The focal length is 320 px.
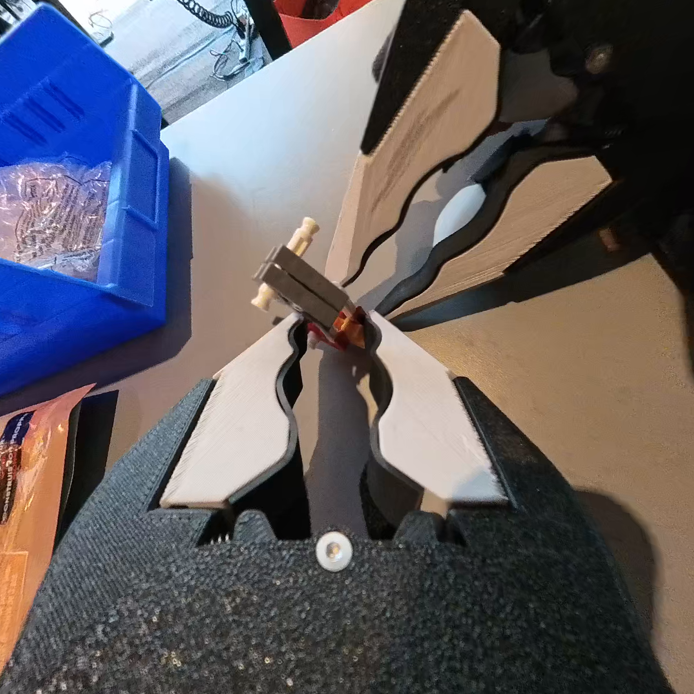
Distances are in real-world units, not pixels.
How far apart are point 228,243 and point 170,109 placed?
2.322 m

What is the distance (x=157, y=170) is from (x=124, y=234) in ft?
0.258

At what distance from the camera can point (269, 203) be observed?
0.732ft

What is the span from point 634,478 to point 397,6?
13.24 inches

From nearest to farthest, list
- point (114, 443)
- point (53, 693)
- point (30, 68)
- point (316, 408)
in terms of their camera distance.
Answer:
point (53, 693) < point (316, 408) < point (114, 443) < point (30, 68)

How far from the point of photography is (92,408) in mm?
218

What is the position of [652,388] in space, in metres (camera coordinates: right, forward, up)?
(0.111, 0.118, -0.015)

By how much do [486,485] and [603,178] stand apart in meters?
0.104

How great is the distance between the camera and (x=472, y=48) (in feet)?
0.277

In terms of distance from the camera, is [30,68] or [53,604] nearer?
[53,604]

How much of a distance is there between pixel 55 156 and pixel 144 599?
38.1 centimetres

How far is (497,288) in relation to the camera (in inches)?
5.87

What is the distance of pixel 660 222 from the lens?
0.416 ft

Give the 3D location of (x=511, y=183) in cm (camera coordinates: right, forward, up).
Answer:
(5.4, 10.6, 5.4)

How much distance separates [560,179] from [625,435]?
9.2 cm

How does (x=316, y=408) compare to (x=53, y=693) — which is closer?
(x=53, y=693)

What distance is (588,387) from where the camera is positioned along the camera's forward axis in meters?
0.125

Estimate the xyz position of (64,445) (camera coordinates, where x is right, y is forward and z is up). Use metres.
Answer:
(-0.165, 0.180, -0.057)

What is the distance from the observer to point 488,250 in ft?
0.394

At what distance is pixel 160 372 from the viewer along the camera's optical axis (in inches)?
8.13

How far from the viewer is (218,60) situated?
6.030 ft

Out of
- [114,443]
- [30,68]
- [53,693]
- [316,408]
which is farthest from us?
[30,68]

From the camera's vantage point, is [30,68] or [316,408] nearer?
[316,408]
